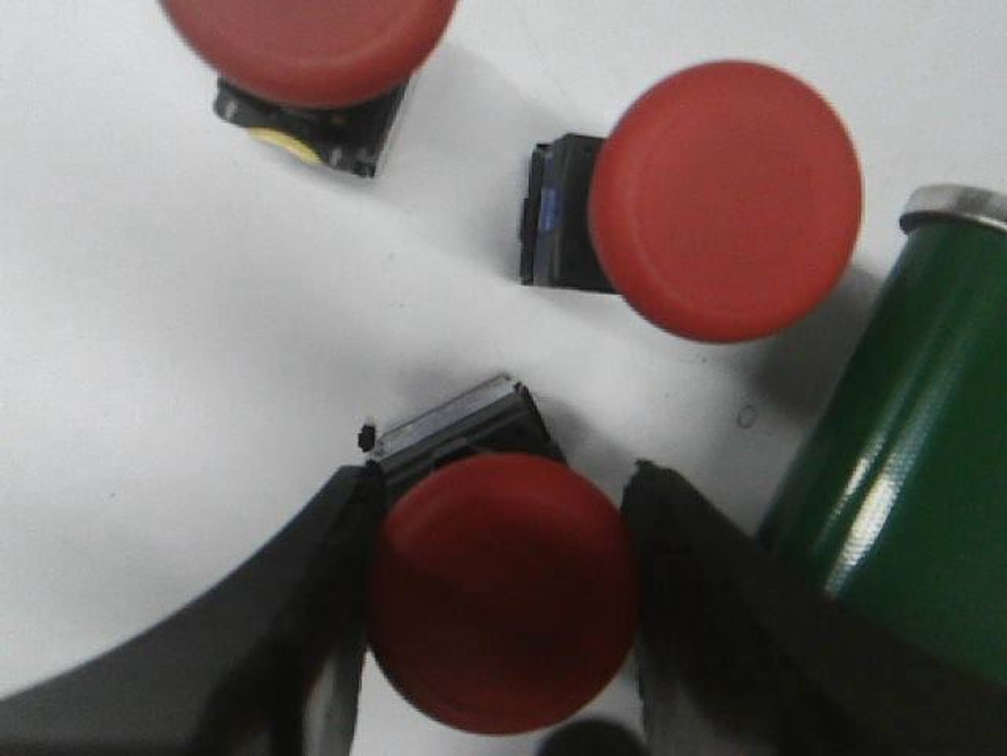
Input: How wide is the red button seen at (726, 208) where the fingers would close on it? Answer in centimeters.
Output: I'd say 3.8 cm.
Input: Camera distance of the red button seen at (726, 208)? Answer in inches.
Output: 4.1 in from the camera.
